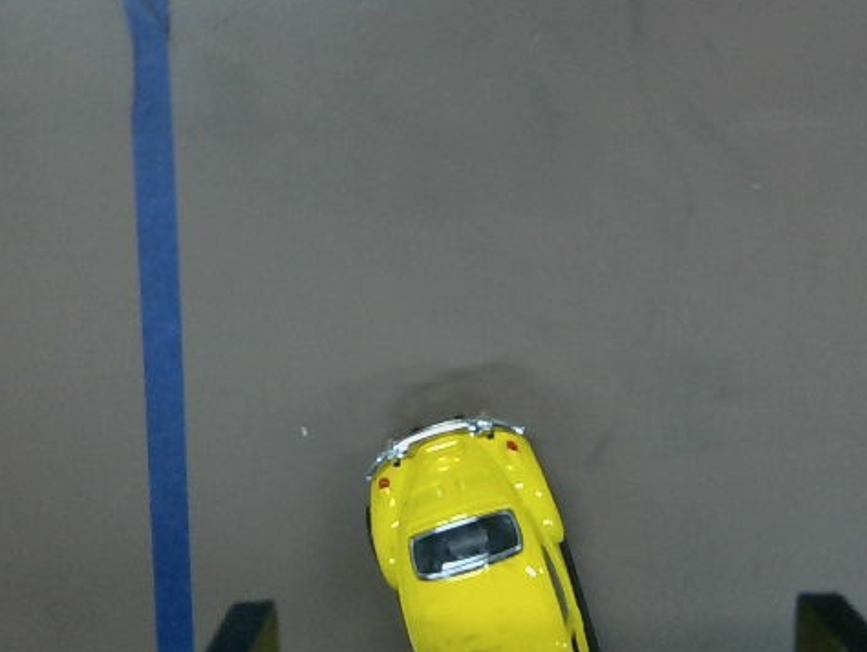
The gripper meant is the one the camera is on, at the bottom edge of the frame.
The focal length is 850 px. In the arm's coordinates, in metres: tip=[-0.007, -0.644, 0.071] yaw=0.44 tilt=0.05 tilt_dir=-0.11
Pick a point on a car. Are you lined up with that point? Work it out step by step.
Car: pixel (467, 530)
Where the gripper would land: (514, 543)
Gap right in the image ~ -0.011 m
Gap up in the image ~ 0.003 m
Image right, in the arm's axes = (cos(yaw), sin(yaw)) = (cos(0.44), sin(0.44)) = (0.905, 0.426)
Image up, in the arm's axes = (-sin(yaw), cos(yaw)) = (-0.426, 0.905)
Move = gap right * image right + gap up * image up = -0.011 * (0.905, 0.426) + 0.003 * (-0.426, 0.905) = (-0.011, -0.002) m
New position = tip + move = (-0.007, -0.644) + (-0.011, -0.002) = (-0.018, -0.646) m
Distance to move = sqrt((-0.011)**2 + (-0.002)**2) = 0.011 m
Lined up (within 0.02 m)? 0.011 < 0.02, so yes
